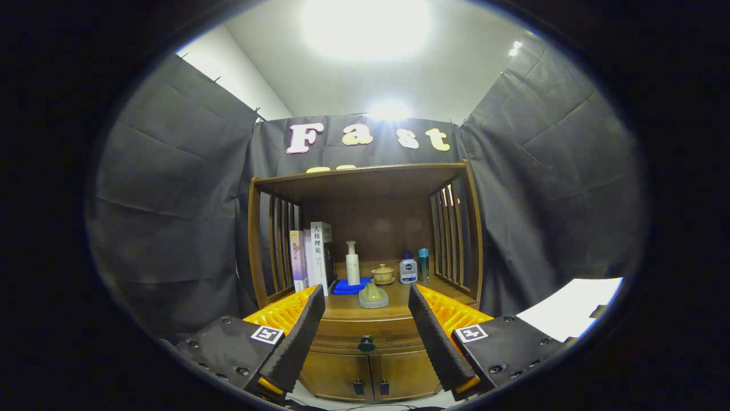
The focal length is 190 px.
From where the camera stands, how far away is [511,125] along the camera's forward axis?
34.17 inches

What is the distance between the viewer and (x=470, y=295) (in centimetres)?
38.5

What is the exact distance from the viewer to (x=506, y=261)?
0.84 meters

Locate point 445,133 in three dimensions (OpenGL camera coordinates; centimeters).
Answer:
(71.7, 86.1, -152.1)

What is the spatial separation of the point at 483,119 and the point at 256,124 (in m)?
1.93

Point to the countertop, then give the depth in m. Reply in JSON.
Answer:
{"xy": [348, 308], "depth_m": 0.425}

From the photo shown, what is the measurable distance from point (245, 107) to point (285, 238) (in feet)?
4.74

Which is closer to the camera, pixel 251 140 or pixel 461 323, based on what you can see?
pixel 461 323

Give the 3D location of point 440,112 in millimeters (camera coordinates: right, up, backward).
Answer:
(1085, 1757, -2313)

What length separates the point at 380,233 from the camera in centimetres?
73.2

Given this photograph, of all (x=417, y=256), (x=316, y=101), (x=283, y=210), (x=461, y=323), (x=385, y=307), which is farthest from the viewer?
(x=316, y=101)

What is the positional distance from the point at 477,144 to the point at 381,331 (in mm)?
1645

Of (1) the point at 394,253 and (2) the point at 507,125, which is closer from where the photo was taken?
(1) the point at 394,253

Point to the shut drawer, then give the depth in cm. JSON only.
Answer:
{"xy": [365, 339], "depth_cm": 32.4}

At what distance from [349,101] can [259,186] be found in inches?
100.33

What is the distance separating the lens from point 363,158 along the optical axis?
1.30 meters

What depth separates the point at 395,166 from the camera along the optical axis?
0.42 metres

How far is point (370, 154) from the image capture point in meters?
1.32

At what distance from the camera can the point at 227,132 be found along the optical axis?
2.926 ft
